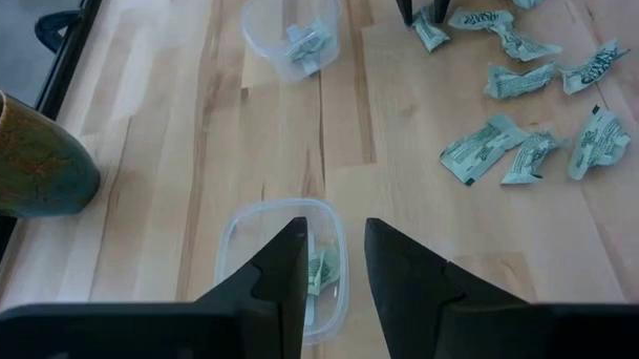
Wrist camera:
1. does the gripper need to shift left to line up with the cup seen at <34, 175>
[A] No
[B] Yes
[B]
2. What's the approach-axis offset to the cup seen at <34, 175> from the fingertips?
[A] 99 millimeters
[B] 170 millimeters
[B]
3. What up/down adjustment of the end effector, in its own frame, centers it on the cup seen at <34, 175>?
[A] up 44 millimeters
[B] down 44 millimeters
[B]
